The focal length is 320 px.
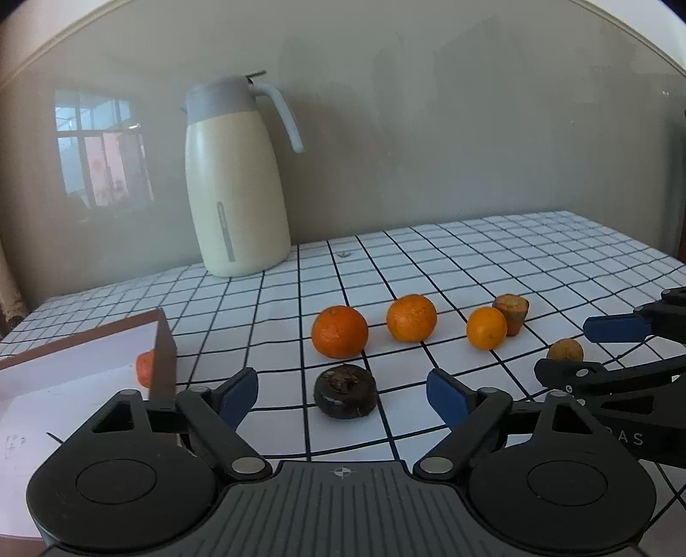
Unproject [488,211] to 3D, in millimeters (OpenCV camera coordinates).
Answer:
(280, -163, 560)

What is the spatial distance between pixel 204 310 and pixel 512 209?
22.73 inches

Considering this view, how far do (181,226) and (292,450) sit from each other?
1.507ft

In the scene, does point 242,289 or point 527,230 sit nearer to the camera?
point 242,289

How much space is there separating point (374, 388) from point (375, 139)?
43.0 centimetres

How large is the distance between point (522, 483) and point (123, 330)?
305 mm

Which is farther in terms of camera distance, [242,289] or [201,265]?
[201,265]

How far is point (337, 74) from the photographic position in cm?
42.8

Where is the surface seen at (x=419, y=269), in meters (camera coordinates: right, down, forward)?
(0.090, -0.032, 0.375)

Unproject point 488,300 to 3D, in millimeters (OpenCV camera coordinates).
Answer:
(143, 4, 293)

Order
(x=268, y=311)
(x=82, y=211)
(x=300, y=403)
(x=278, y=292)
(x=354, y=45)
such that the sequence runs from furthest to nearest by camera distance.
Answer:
(x=82, y=211), (x=354, y=45), (x=278, y=292), (x=268, y=311), (x=300, y=403)

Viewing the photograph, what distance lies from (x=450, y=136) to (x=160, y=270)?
573 millimetres

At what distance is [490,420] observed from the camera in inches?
3.05

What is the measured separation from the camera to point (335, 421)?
18.9 centimetres

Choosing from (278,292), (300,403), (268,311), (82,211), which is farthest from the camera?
(82,211)

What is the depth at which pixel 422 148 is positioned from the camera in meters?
0.496

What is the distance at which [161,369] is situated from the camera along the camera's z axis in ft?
0.658

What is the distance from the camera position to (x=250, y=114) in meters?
0.360

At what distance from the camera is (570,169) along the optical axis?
53.8 centimetres

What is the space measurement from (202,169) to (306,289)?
0.208m

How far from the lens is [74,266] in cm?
48.2

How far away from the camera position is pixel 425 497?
51mm
